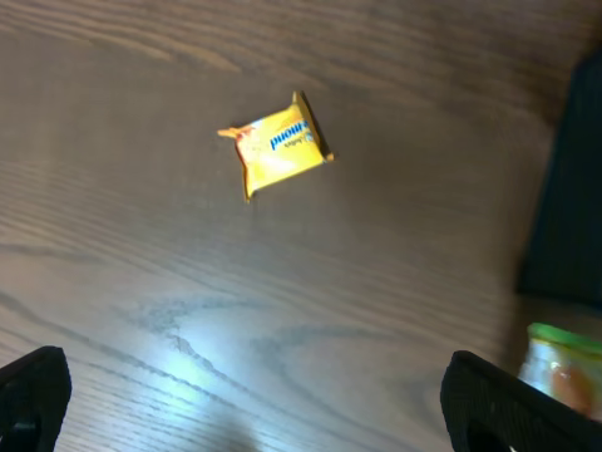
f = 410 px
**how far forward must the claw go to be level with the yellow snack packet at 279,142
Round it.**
23 centimetres

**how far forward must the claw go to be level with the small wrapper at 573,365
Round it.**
10 centimetres

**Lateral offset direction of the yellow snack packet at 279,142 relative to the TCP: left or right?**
Right

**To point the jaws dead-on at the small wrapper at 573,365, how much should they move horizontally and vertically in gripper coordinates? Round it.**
Right by 18 centimetres / down by 10 centimetres

